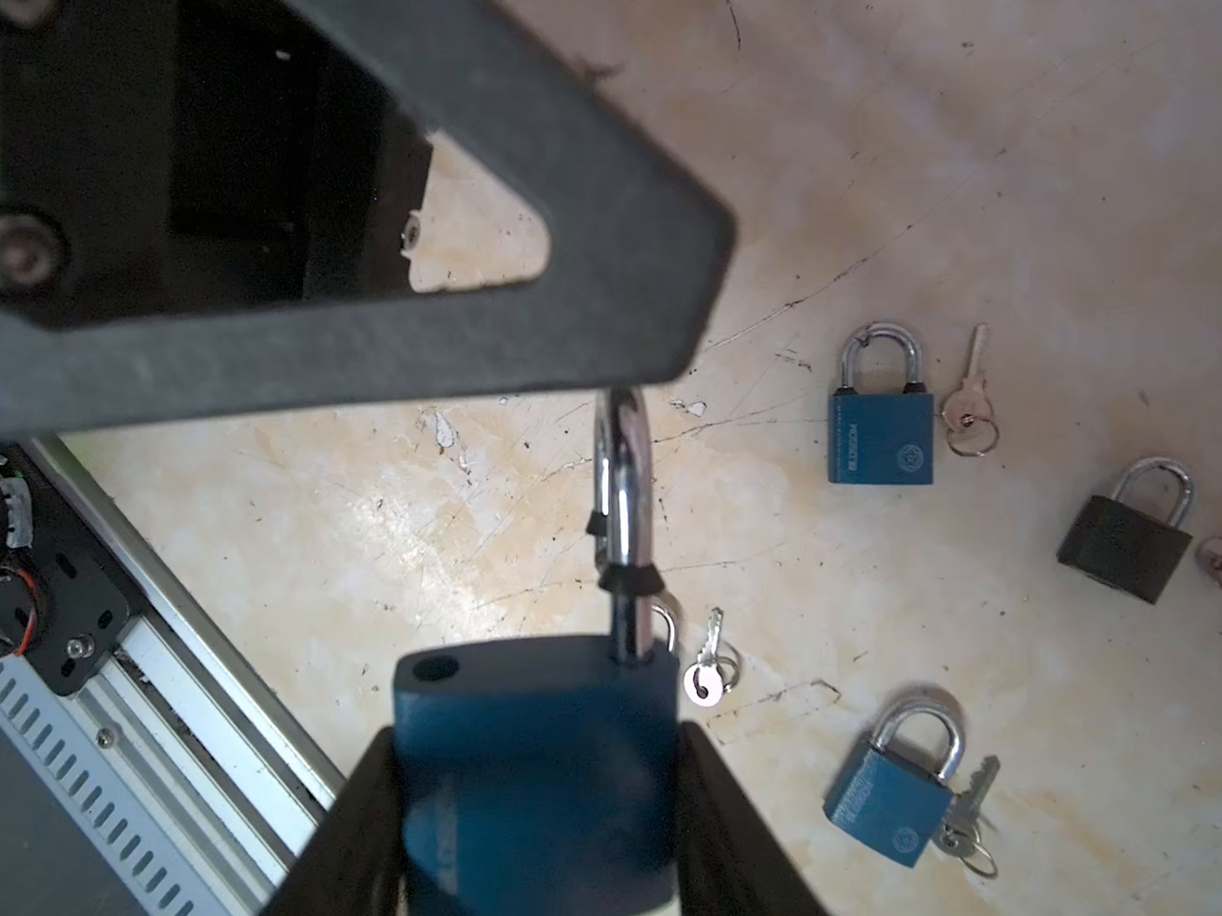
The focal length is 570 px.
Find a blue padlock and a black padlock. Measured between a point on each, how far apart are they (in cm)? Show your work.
Blue padlock: at (881, 439), depth ≈ 22.6 cm
Black padlock: at (1124, 548), depth ≈ 21.5 cm
Difference in the image plane ≈ 9.5 cm
Depth difference = 22.6 - 21.5 = 1.1 cm
Total distance = √(difference in the image plane² + depth difference²) = √(9.5² + 1.1²) = 9.6 cm
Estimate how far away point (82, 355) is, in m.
0.054
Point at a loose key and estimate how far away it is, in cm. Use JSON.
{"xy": [705, 674], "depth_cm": 25.2}
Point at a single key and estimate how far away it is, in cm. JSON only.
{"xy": [969, 389], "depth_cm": 23.0}
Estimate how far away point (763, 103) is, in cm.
24.3
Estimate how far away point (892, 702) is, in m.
0.241
